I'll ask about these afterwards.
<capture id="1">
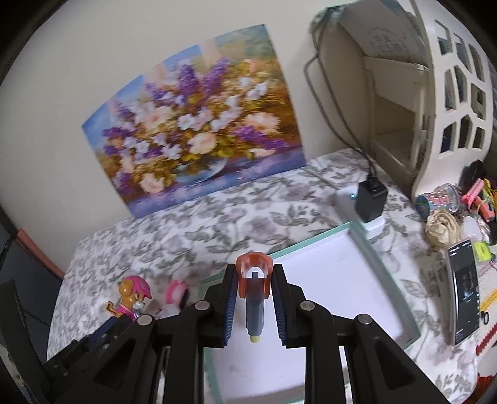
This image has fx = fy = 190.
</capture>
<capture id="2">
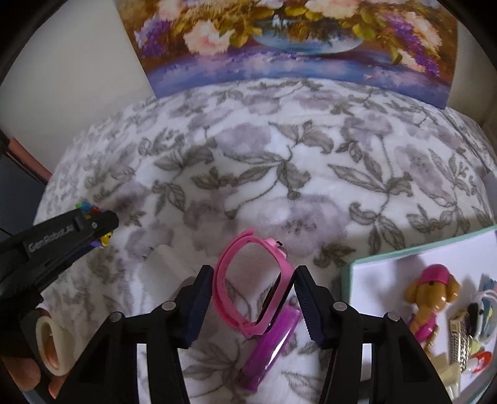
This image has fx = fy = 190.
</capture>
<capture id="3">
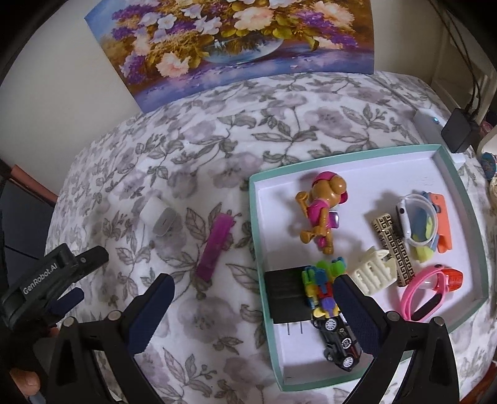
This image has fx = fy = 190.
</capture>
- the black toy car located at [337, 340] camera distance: 13.1 cm
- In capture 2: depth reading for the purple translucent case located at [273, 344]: 11.8 cm
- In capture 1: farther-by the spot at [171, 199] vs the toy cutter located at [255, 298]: 43.3 cm
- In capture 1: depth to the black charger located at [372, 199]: 24.9 cm
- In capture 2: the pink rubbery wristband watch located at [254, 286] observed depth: 14.7 cm
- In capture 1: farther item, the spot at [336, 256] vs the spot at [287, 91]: The spot at [287, 91]
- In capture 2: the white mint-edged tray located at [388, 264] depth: 12.6 cm
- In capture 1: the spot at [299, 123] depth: 46.7 cm
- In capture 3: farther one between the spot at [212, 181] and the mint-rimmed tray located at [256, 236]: The spot at [212, 181]
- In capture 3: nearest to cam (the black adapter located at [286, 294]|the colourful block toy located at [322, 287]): The colourful block toy
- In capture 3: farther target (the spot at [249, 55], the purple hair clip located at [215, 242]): The spot at [249, 55]
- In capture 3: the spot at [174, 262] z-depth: 23.2 cm
